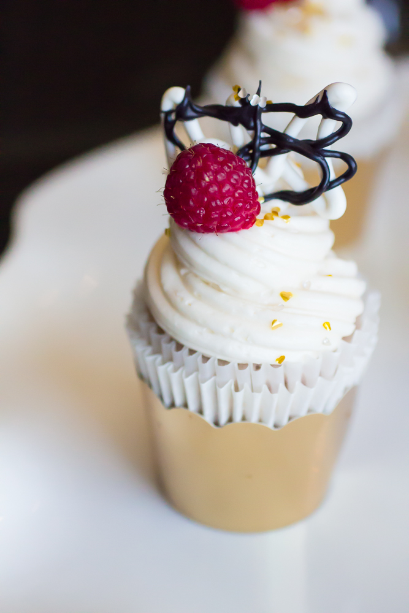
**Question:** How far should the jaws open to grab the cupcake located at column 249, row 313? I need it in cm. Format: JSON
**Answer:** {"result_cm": 6.5}

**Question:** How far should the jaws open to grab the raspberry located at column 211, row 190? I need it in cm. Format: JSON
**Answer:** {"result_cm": 2.4}

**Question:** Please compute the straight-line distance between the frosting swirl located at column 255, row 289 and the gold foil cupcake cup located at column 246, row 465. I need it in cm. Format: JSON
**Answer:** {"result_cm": 5.2}

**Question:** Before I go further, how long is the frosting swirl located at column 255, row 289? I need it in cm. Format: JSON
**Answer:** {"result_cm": 5.7}

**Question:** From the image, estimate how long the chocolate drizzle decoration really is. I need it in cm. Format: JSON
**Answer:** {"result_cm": 5.2}

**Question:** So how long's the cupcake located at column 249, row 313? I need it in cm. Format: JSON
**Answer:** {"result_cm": 11.9}

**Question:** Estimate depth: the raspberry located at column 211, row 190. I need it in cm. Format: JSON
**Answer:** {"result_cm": 23.7}

